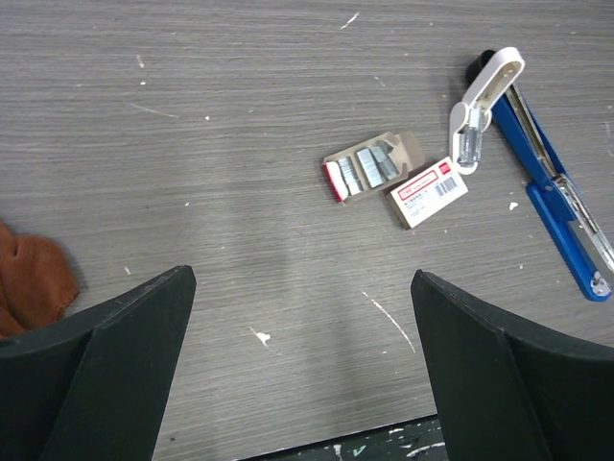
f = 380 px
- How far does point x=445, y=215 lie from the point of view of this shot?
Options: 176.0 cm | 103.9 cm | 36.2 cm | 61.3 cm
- 36.2 cm
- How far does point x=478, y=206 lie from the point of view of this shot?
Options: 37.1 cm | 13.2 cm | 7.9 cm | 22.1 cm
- 37.1 cm
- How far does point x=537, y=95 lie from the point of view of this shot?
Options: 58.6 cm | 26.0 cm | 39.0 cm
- 39.0 cm
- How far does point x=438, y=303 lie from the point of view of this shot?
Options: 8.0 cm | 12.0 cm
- 12.0 cm
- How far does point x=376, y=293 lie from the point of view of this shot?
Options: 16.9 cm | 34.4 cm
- 34.4 cm
